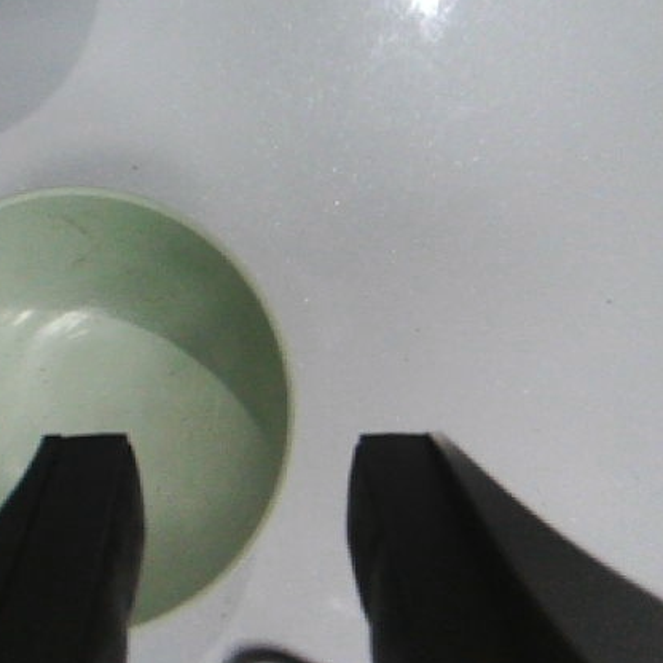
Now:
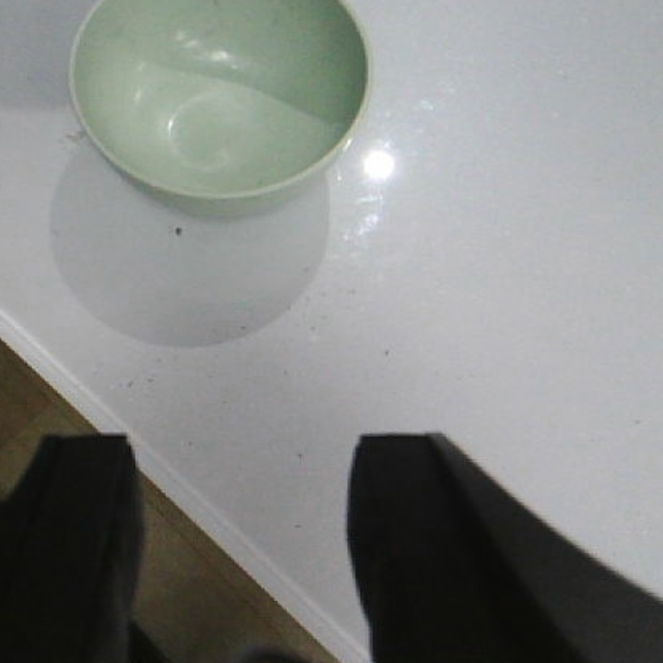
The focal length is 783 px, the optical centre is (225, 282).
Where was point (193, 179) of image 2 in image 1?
hidden
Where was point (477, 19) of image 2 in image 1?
[486, 184]
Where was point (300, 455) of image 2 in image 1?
out of view
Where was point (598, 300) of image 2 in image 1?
out of view
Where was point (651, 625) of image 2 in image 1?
on the gripper
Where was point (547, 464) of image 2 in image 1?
out of view
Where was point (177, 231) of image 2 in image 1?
hidden
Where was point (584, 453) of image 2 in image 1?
out of view
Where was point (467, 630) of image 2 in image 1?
on the gripper
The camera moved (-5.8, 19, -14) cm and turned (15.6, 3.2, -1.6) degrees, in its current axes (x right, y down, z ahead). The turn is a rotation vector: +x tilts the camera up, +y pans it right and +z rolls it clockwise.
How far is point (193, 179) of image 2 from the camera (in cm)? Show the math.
Match in image 1: hidden, so can't triangulate
Estimated depth ≈ 39.2 cm
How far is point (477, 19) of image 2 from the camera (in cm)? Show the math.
Match in image 1: (486, 184)
Lens distortion: small
Corrected for the turn = (486, 184) rotated by (-15.6, -3.2, 1.6) degrees = (439, 405)
Disparity in y = 405 - 19 = 386 px
Pixels from centre = 405 - 282 = 123 px
Depth = (focal length * move down - pixels from centre * move ahead) / disparity = (783 * 19 - 123 * (-14)) / 386 = (14877 - (-1722)) / 386 = 16599 / 386 = 43.0 cm
